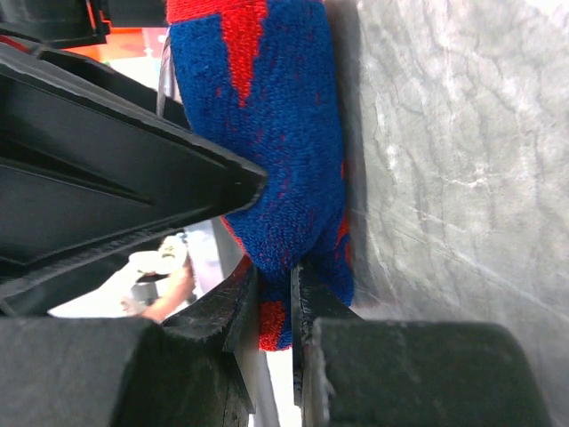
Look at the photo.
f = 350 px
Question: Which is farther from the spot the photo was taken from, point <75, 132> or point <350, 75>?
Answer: point <350, 75>

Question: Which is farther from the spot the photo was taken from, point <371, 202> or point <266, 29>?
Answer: point <371, 202>

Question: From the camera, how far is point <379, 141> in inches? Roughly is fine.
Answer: 4 inches.

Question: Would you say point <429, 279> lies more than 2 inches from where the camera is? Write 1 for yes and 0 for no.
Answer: 1

